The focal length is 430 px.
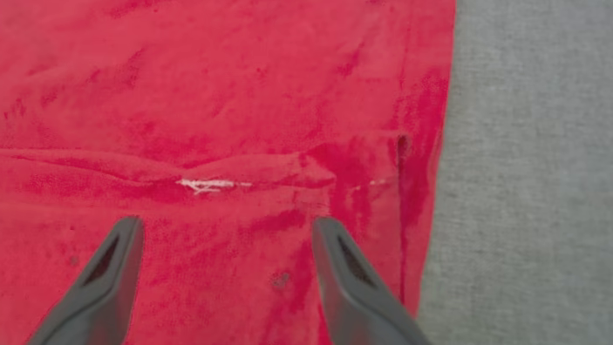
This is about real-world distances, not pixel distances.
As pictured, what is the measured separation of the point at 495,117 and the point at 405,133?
38 millimetres

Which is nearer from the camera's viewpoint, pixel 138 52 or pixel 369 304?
pixel 369 304

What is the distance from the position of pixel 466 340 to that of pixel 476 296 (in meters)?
0.015

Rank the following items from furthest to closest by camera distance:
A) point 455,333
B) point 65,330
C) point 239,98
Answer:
point 239,98
point 455,333
point 65,330

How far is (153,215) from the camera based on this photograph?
0.148 meters

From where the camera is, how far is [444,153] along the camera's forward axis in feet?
0.560

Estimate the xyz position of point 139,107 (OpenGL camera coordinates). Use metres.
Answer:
(-0.073, 0.029, -0.177)

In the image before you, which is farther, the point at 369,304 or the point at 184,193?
the point at 184,193

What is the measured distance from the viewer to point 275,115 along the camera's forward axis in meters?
0.176

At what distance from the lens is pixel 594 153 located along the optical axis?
172 mm

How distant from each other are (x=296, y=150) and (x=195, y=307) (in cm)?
7.0

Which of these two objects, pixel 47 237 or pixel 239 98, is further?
pixel 239 98

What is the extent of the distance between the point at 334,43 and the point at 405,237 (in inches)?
3.66

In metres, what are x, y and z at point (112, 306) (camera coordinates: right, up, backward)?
(-0.037, -0.025, -0.074)

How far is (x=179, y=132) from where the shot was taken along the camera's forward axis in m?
0.171

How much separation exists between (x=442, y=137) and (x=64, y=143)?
15.2 cm

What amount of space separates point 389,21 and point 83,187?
150 millimetres

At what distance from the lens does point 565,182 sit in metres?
0.166

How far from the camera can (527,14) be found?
0.681 ft

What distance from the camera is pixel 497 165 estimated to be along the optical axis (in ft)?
0.553

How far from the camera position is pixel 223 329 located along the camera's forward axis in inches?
5.23

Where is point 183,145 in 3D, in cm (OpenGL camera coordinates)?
(-5.0, 1.2, -16.8)

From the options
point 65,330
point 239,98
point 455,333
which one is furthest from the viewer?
point 239,98
